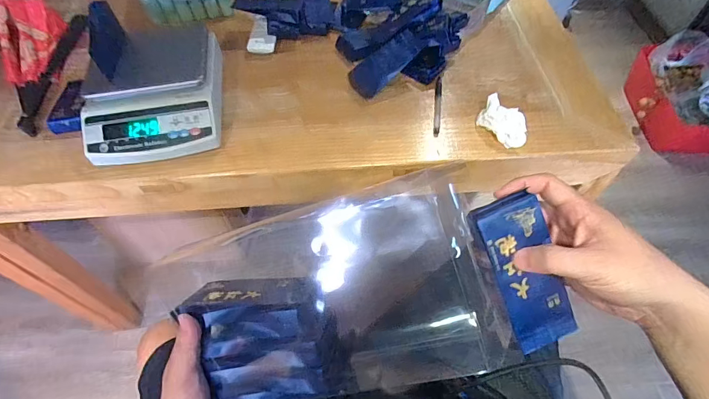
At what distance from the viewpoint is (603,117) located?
0.65m

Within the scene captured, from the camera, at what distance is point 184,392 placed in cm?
36.8

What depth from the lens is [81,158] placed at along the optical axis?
590 millimetres

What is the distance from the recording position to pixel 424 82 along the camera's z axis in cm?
68.3

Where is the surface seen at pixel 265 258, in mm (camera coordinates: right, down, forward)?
(-290, 194, 1283)

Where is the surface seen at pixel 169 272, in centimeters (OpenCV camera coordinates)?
(-58.0, 22.9, 122.9)

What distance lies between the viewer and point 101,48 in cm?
59.0

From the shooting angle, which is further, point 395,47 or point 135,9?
point 135,9

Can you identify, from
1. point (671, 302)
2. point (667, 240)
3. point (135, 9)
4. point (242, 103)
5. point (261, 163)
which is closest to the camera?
point (671, 302)

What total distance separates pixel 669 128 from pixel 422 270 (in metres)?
1.72

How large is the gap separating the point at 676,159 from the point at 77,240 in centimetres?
239.2

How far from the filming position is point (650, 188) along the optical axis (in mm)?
1783

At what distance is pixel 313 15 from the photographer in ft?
2.51

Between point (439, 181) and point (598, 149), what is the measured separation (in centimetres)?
26.0

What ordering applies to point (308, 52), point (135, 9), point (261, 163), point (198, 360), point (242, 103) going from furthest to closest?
point (135, 9) > point (308, 52) > point (242, 103) > point (261, 163) > point (198, 360)

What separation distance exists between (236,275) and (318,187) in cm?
73.6

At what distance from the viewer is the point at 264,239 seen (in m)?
1.22

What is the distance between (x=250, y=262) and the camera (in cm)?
124.9

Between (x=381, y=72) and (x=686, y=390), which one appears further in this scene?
(x=381, y=72)

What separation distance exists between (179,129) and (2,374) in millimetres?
1044

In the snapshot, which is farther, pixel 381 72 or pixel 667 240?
pixel 667 240

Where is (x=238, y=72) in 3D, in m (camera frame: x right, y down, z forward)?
(-0.208, -0.228, 0.705)

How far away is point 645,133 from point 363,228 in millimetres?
1789
